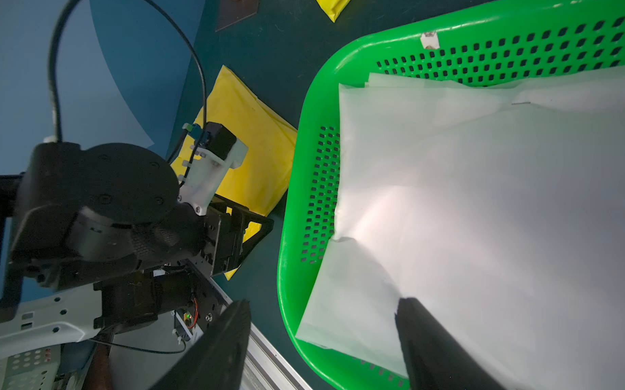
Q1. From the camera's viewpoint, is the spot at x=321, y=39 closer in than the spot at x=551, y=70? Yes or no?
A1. no

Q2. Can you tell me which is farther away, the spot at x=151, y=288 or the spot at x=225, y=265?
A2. the spot at x=151, y=288

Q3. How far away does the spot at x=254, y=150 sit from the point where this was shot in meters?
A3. 0.390 m

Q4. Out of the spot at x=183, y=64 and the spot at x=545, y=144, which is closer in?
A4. the spot at x=545, y=144

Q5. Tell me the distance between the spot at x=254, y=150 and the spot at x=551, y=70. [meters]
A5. 0.358 m

